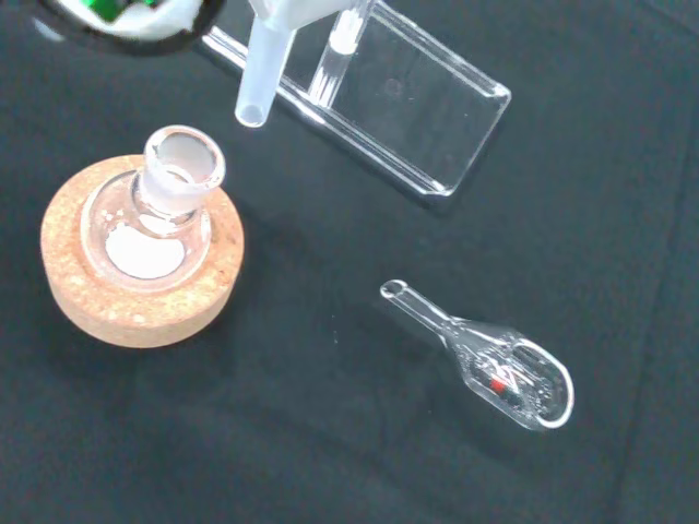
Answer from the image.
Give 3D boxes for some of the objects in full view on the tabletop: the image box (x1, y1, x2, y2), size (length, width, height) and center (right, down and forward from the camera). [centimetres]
- cork ring stand: [40, 155, 244, 348]; [7.7, 7.1, 3.2]; [-8.8, -0.1, 28.4] cm
- glass weighing funnel: [381, 279, 574, 430]; [10.5, 3.1, 2.6]; [6.2, 4.3, 32.3] cm

